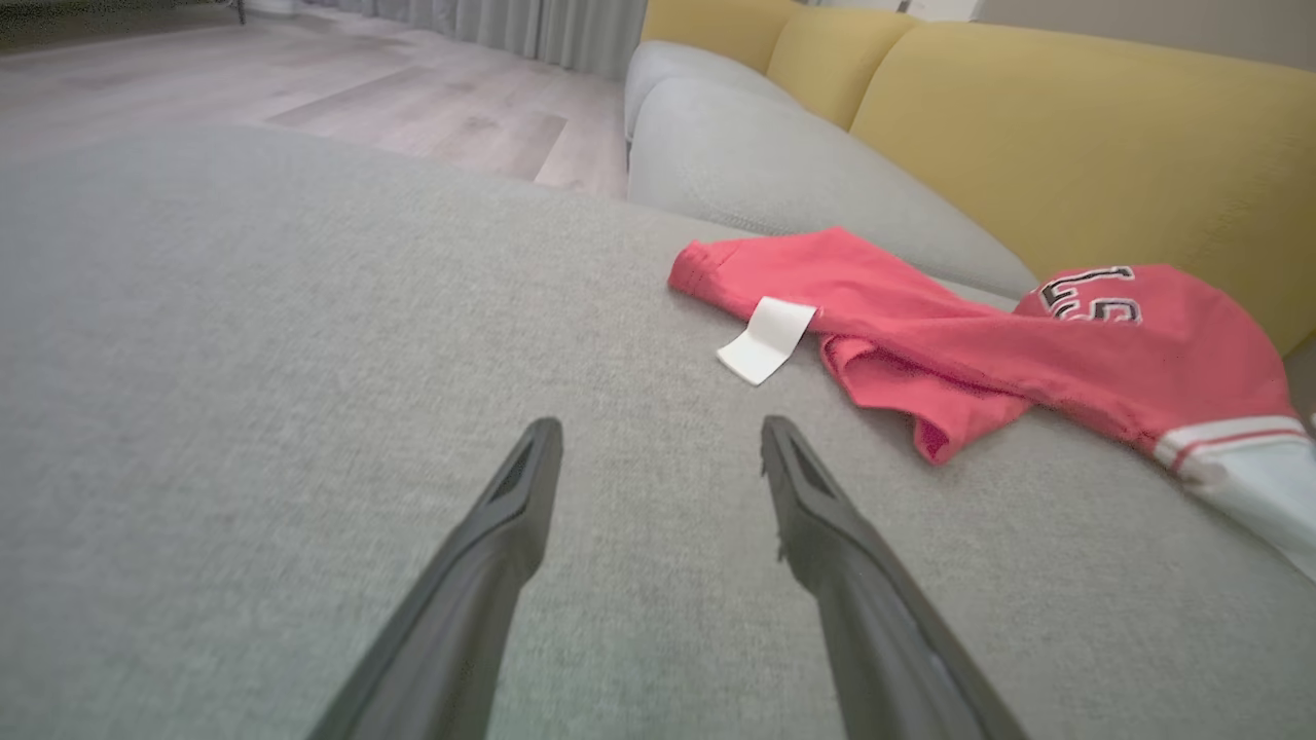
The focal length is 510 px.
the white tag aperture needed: 0.026 m
